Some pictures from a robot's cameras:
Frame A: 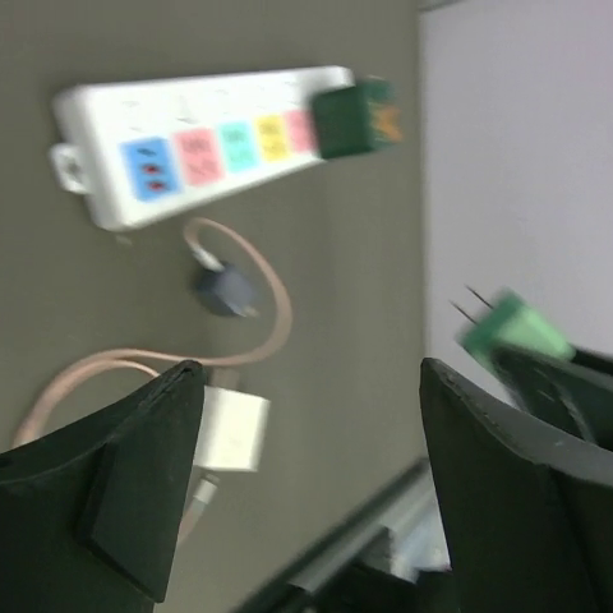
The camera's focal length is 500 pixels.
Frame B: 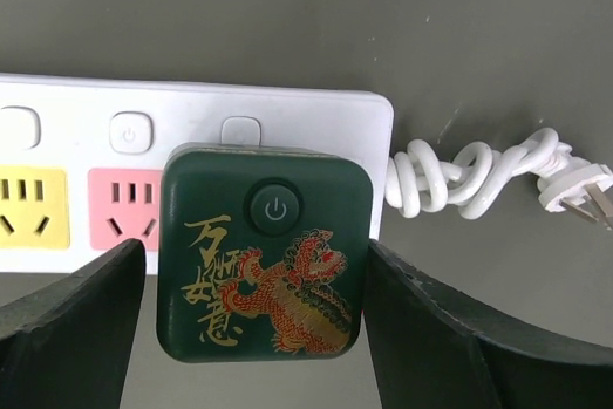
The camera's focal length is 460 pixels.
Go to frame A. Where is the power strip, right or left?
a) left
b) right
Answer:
a
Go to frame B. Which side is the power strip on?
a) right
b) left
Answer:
b
